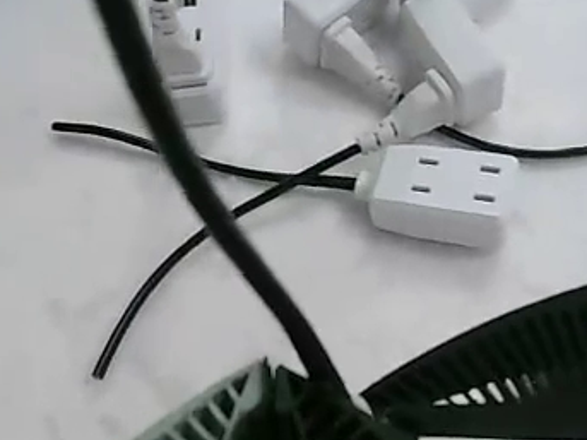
The true width of the empty socket is 30 millimetres.
The estimated length of the empty socket is 50 millimetres.
